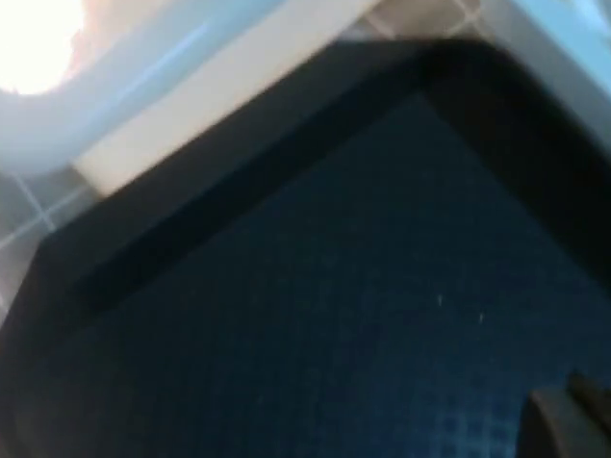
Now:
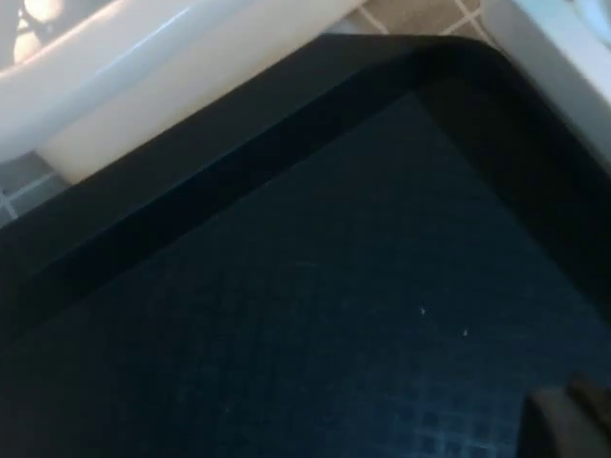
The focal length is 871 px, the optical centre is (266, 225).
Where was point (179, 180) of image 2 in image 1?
[205, 186]
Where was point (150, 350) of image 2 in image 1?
[186, 347]
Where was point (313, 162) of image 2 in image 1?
[330, 163]
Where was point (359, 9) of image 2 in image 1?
[366, 16]
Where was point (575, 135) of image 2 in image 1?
[578, 124]
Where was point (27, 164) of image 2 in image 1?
[63, 177]
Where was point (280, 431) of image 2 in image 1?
[312, 417]
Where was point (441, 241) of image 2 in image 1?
[455, 232]
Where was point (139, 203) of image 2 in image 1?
[168, 209]
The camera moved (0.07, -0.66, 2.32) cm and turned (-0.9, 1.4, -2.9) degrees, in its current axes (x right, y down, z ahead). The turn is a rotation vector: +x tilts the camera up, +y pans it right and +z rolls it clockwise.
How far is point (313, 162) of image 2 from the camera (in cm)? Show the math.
Same point in image 1: (330, 163)
Lens distortion: small
Without the rotation = (330, 163) rotated by (0.9, -1.4, 2.9) degrees = (312, 152)
Parallax in y = 152 - 162 = -10 px
Pixels from centre = 152 - 225 = -73 px
Depth = (focal length * move down - pixels from centre * move ahead) / parallax = (871 * (-0.66) - (-73) * 2.32) / (-10) = (-574.86 - (-169.36)) / (-10) = -405.5 / (-10) = 40.5 cm
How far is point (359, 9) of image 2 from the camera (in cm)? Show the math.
Same point in image 1: (366, 16)
Lens distortion: small
Without the rotation = (366, 16) rotated by (0.9, -1.4, 2.9) degrees = (356, 7)
Parallax in x = 356 - 359 = -3 px, too small to triangulate
Depth ≈ 43.0 cm
